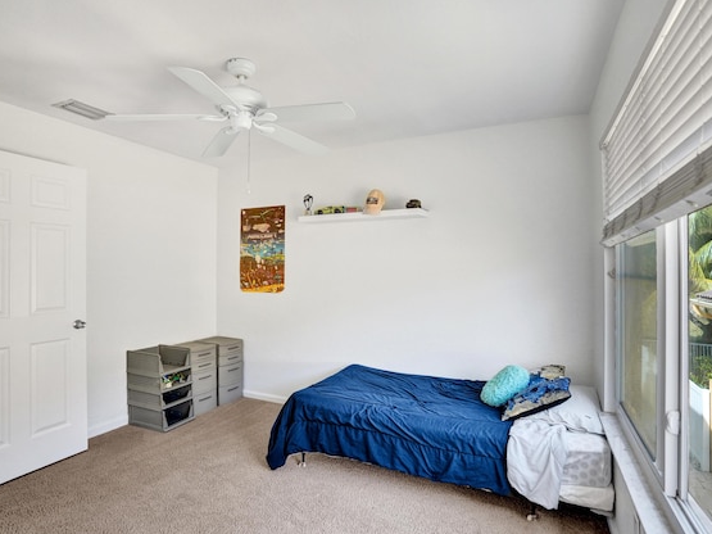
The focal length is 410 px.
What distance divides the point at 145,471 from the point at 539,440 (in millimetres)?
2518

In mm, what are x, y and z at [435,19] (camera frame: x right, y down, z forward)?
(372, -1149, 1910)

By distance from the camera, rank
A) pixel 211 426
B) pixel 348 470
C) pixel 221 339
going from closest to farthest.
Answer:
pixel 348 470
pixel 211 426
pixel 221 339

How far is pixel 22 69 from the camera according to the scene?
2.37m

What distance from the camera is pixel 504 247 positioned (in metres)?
3.28

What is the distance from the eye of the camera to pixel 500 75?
2.44 m

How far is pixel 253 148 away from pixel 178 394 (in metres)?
2.33

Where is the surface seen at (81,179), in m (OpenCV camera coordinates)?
(-2.06, -0.66, 3.13)

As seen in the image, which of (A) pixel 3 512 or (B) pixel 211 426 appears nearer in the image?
(A) pixel 3 512

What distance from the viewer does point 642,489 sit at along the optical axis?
163 centimetres

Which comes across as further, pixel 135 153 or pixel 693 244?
pixel 135 153

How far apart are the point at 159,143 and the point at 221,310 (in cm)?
181

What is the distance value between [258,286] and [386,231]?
5.01 ft

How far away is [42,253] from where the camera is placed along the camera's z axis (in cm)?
292

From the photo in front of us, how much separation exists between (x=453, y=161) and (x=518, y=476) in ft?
7.79

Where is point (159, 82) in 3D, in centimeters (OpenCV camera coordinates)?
(-118, -111, 250)

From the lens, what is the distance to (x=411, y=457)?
2488mm

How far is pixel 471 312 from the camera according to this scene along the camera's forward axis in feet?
11.1

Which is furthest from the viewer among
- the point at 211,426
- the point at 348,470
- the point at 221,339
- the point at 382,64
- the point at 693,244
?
the point at 221,339

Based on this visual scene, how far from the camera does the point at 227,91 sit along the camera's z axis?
6.87 feet

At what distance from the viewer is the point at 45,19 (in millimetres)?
1908

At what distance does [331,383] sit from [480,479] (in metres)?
1.29
